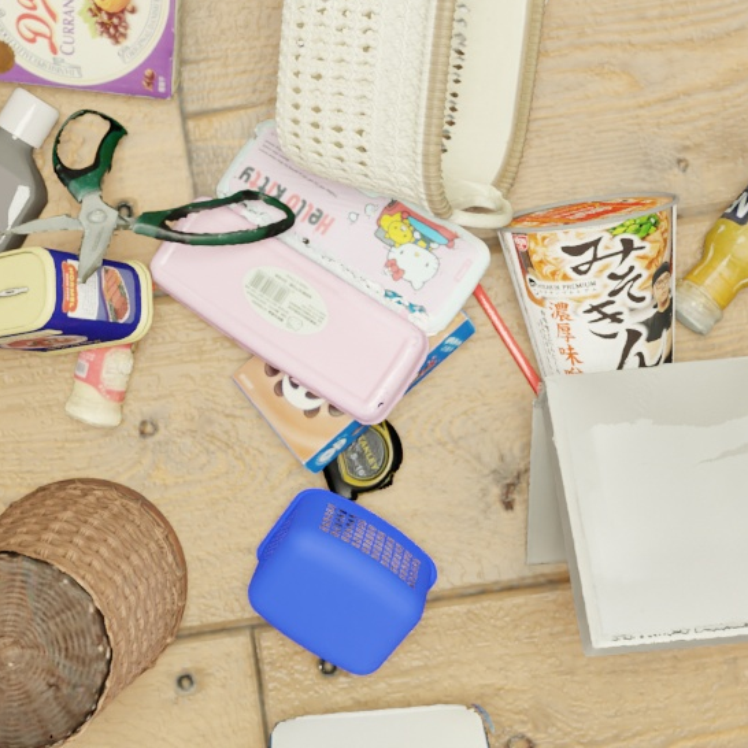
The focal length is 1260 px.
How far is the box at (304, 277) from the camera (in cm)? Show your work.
Edges: (185, 217), (420, 369)
True size ≈ 19.1 cm
Size in the image = sqrt((420 - 185)^2 + (369 - 217)^2) = 280 px
Distance = focal length * true size / size in the image = 1260 * 19.1 / 280 = 86.0 cm
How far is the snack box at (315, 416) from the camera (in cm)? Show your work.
Edges: (298, 462), (465, 313)
True size ≈ 15.5 cm
Size in the image = sqrt((465 - 298)^2 + (462 - 313)^2) = 224 px
Distance = focal length * true size / size in the image = 1260 * 15.5 / 224 = 87.2 cm
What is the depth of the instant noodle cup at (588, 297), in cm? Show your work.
Edges: (586, 199), (586, 372)
True size ≈ 11.7 cm
Size in the image = 372 - 199 = 173 px
Distance = focal length * true size / size in the image = 1260 * 11.7 / 173 = 85.2 cm
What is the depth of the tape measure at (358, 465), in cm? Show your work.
Edges: (332, 492), (398, 433)
True size ≈ 6.2 cm
Size in the image = sqrt((398 - 332)^2 + (492 - 433)^2) = 89 px
Distance = focal length * true size / size in the image = 1260 * 6.2 / 89 = 87.8 cm
